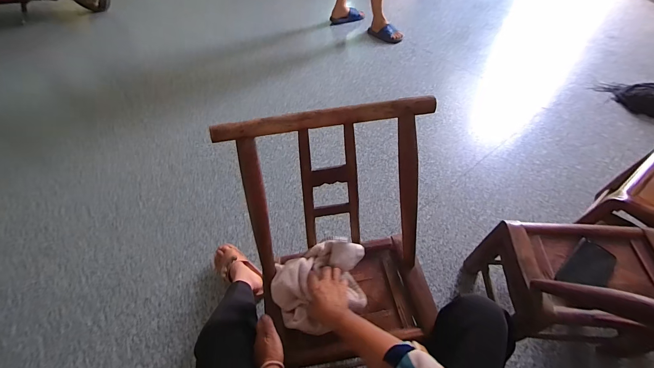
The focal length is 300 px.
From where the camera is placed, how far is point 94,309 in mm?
999

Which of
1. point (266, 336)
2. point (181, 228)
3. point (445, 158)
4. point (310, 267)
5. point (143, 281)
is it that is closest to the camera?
point (266, 336)

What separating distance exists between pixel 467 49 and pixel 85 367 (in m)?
2.32

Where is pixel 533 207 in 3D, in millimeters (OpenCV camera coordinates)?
(803, 90, 1160)

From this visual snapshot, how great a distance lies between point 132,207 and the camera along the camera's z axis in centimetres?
125.9

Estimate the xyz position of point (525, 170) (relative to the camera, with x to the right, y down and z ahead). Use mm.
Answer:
(842, -57, 1269)

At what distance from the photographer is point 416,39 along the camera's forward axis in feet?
6.48

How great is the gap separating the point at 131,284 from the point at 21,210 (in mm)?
717

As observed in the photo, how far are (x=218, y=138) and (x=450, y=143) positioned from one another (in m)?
1.14

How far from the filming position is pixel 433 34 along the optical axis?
201.6 cm

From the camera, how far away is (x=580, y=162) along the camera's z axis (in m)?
1.32

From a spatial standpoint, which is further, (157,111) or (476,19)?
(476,19)

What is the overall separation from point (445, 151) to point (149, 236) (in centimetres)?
127.8

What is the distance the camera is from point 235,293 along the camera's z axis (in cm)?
80.6

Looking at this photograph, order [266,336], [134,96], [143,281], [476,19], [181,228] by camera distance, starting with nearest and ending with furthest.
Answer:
[266,336], [143,281], [181,228], [134,96], [476,19]

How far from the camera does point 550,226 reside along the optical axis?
0.77 meters

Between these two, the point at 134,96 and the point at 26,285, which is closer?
the point at 26,285

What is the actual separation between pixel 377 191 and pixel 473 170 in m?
0.43

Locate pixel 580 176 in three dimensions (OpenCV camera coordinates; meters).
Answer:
(1.066, -0.030, 1.258)

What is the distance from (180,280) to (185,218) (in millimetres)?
267

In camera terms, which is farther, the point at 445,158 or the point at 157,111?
the point at 157,111

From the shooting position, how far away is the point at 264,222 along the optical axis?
1.971 ft

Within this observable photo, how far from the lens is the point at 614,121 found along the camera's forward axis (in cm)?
143.3
